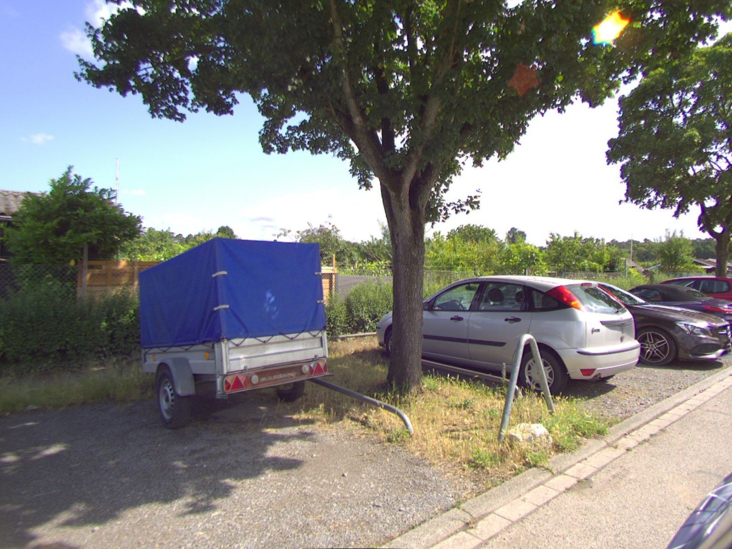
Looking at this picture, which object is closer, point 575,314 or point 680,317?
point 575,314

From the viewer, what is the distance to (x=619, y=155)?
16014 millimetres

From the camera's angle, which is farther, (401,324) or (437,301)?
(437,301)

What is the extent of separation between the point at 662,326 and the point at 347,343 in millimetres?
5471

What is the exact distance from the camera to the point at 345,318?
10.9 m

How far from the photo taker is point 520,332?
594 centimetres

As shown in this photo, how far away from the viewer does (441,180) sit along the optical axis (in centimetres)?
653

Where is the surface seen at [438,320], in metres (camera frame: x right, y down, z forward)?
(1.12, 0.68, 7.00)

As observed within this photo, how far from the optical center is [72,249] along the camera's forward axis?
772 centimetres

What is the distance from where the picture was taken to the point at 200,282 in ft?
13.6

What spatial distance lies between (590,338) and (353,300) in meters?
6.28

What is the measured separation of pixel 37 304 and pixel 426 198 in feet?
20.2

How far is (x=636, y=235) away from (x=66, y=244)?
4322 centimetres

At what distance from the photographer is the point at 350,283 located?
1212cm

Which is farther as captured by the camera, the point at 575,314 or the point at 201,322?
the point at 575,314

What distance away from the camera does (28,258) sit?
7.75 meters

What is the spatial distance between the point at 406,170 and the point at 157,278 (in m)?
2.95

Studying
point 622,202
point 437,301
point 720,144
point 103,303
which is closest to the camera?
point 437,301

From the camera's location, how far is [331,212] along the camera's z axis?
60.3 ft

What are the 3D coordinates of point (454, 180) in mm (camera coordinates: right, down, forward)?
(1317, -1340, 6732)

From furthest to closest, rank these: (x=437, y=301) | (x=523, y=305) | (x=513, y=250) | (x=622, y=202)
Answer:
(x=513, y=250) → (x=622, y=202) → (x=437, y=301) → (x=523, y=305)

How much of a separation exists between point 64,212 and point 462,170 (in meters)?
6.71

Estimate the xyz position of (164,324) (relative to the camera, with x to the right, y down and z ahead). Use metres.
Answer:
(-2.14, 0.51, 4.80)
